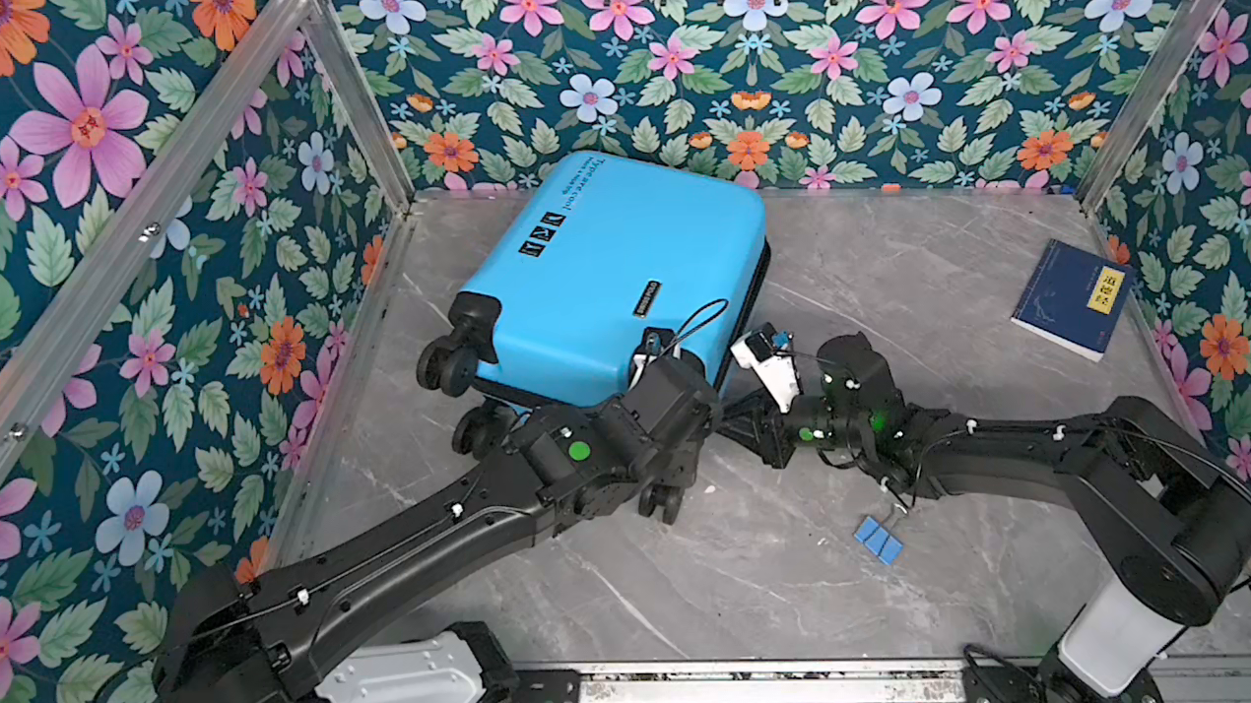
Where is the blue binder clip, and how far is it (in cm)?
(869, 533), 85.4 cm
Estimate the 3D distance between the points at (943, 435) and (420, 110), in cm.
90.6
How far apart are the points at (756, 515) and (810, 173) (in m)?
0.59
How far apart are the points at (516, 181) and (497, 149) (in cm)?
7.2
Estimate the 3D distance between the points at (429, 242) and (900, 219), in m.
0.77
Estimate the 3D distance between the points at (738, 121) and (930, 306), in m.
0.41
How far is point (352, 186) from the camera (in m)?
1.13
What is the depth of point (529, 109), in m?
1.12
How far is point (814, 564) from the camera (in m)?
0.85
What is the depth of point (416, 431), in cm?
95.4
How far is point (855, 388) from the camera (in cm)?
70.3
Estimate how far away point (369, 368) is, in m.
1.03
